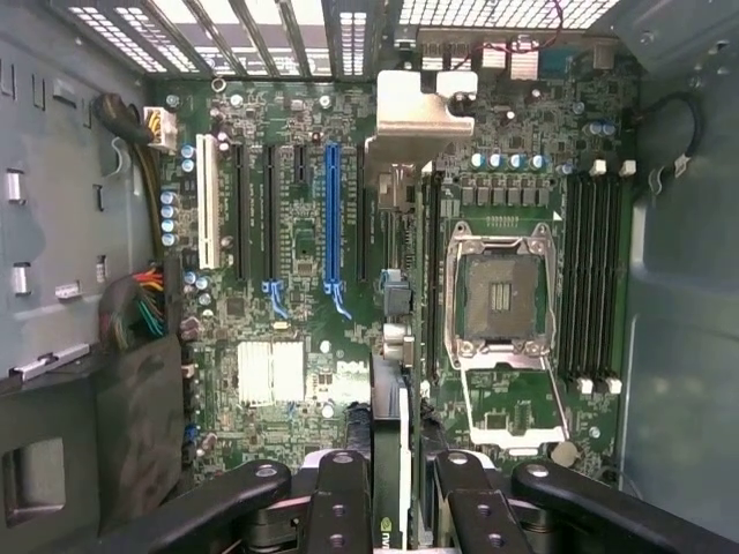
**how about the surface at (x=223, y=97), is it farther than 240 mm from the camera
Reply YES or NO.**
YES

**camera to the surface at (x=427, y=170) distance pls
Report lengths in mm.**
Approx. 289 mm

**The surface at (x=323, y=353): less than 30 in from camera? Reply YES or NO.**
YES

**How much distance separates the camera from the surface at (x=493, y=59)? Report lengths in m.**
Approx. 0.273 m

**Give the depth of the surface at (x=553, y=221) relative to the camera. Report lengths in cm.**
Approx. 31.1 cm

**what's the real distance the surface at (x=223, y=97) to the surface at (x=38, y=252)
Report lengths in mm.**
Approx. 154 mm

